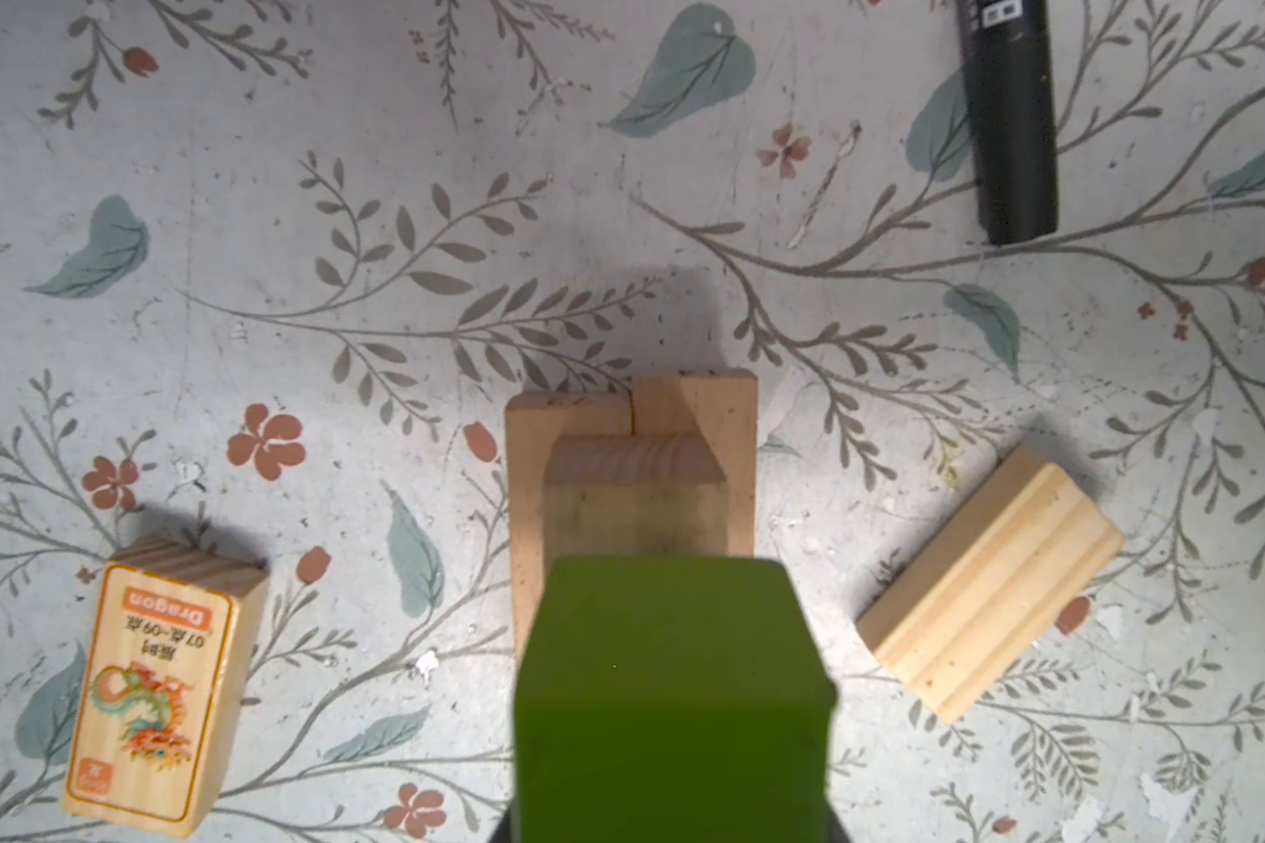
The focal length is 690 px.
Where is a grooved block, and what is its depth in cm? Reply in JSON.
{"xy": [989, 580], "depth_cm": 16.3}
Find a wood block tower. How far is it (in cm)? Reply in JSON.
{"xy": [633, 484], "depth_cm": 10.7}
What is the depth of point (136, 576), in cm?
14.8
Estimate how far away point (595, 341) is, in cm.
16.0
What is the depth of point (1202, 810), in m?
0.198
